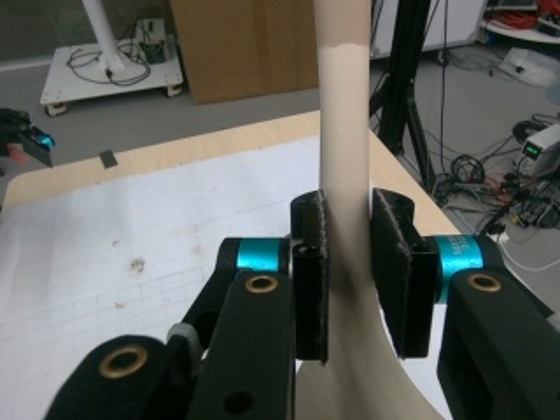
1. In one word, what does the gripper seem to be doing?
Grasping
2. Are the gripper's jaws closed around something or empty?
The jaws are closed around a pale beige object.
3. From the viewpoint of this shot, is the point near column 343, row 132 under 2 in away? True or false?
False
4. Where along the depth axis is the surface at column 399, row 144, counting from the camera, in inches?
61.2 in
5. Which of the surface at column 305, row 55 and the surface at column 539, row 28 is at the greater distance from the camera?
The surface at column 539, row 28
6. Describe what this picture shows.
A black robot gripper with shiny blue bands holds a long pale beige object over a table covered with white paper, with a cardboard box and tangled cables in the background.
7. What is the depth value of the surface at column 172, row 189, in inches?
22.5 in
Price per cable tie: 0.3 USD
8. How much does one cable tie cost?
One cable tie costs 0.3 USD.
